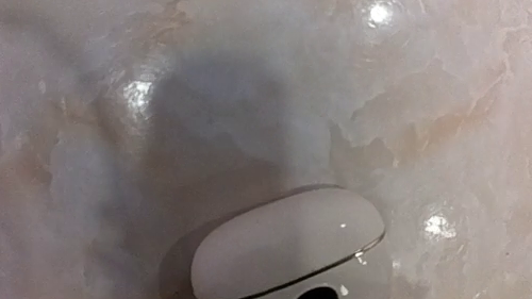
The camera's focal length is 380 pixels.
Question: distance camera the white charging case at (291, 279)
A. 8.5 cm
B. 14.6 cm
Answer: A.

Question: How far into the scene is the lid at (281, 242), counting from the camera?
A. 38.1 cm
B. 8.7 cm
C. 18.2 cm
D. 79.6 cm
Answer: B.

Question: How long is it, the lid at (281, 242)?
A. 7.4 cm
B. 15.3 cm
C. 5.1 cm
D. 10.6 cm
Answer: C.

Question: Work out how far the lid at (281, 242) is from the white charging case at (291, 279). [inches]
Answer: 0.4 in

